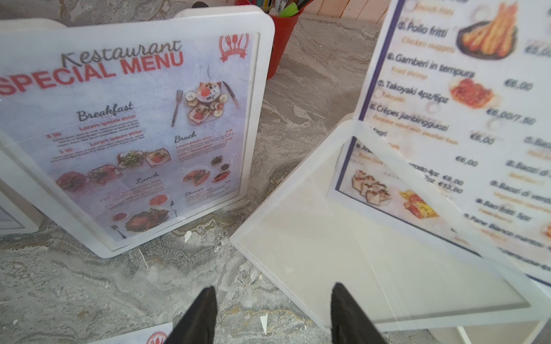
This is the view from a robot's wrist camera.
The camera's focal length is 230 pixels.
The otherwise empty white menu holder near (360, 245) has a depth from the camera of 18.4 centimeters.
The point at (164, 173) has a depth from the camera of 19.3 centimeters.
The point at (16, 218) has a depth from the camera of 20.9 centimeters.
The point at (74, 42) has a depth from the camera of 9.9 centimeters.
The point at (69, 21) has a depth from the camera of 31.4 centimeters.
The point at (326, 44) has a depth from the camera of 47.1 centimeters.
